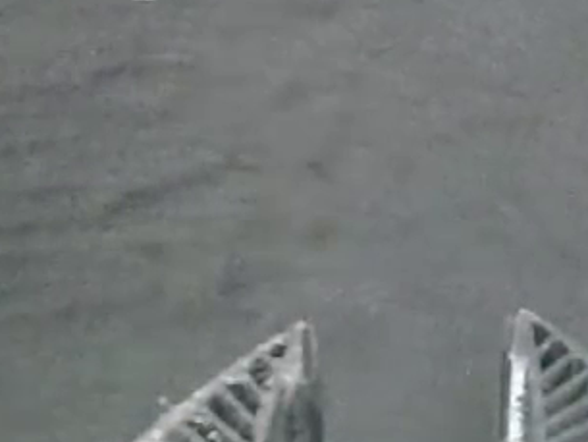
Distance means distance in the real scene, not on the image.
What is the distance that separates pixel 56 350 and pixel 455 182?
8.9 cm

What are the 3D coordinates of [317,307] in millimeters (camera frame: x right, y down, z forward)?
(5, 18, 180)

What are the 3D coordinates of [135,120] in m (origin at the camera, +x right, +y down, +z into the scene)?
(-0.034, -0.022, 0.197)

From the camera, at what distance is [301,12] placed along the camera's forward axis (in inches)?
8.29

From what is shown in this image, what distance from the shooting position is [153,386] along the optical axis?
17.3 cm

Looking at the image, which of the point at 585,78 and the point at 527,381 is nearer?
the point at 527,381

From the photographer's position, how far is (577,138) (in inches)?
7.78

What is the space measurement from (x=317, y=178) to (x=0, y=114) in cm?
6.9

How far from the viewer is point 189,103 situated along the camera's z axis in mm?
200

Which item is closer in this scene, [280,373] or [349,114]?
[280,373]

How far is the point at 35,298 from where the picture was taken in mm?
180

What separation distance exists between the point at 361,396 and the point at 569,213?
6.3 centimetres

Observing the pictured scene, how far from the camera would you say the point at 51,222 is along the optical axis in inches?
7.37

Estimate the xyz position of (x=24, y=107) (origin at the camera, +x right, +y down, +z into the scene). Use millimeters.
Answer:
(-58, -24, 198)

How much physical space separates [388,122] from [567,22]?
5.5cm

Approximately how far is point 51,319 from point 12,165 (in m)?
0.036

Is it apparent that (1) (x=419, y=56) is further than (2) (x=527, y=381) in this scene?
Yes

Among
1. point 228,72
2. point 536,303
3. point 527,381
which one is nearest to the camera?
point 527,381

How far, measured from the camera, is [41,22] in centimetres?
20.8

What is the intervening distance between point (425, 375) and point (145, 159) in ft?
0.247

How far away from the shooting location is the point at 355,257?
0.185 metres

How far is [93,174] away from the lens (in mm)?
192

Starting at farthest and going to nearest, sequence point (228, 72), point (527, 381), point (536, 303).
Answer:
point (228, 72) → point (536, 303) → point (527, 381)
